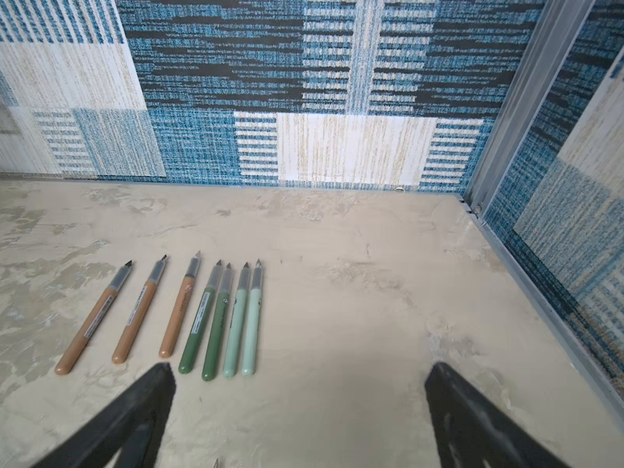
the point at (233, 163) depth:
46.9cm
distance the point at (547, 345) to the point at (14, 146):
81.5cm
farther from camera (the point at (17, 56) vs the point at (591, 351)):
the point at (17, 56)
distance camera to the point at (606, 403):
22.8cm
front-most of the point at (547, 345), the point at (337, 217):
the point at (547, 345)
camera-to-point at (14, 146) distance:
44.5cm
